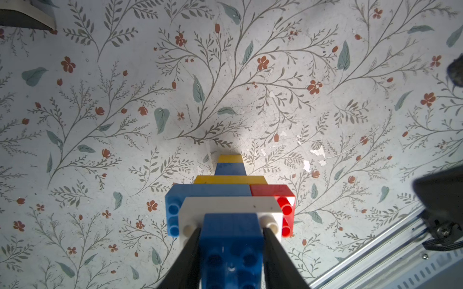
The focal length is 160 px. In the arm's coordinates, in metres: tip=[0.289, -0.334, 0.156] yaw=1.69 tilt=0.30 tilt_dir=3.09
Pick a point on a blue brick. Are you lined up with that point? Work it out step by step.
Blue brick: at (230, 238)
Spot straight below the gripper: (231, 236)
Error right in the image ≈ -0.001 m
Error up in the image ≈ 0.013 m
Image right, in the arm's axes = (cos(yaw), sin(yaw)) = (cos(1.69), sin(1.69)) = (-0.119, 0.993)
Image up, in the arm's axes = (-sin(yaw), cos(yaw)) = (-0.993, -0.119)
Move = error right * image right + error up * image up = -0.001 * (-0.119, 0.993) + 0.013 * (-0.993, -0.119) = (-0.013, -0.003) m
Goal = tip + move = (0.289, -0.334) + (-0.013, -0.003) = (0.276, -0.337) m
Distance to move = sqrt((-0.013)^2 + (-0.003)^2) = 0.013 m
Lined up (within 0.02 m)? 0.013 < 0.02, so yes
